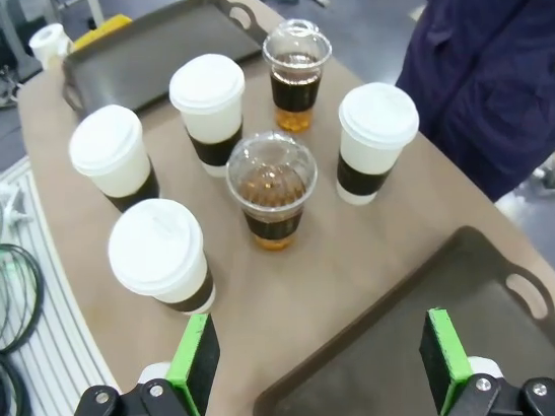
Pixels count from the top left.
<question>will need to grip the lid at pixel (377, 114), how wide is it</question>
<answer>87 millimeters.</answer>
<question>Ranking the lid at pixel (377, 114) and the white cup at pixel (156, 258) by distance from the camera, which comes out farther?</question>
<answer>The lid.</answer>
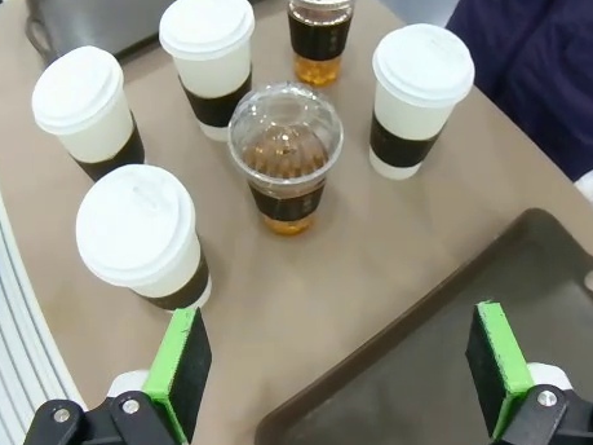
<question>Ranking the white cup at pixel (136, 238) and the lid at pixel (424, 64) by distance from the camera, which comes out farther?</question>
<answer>The lid.</answer>
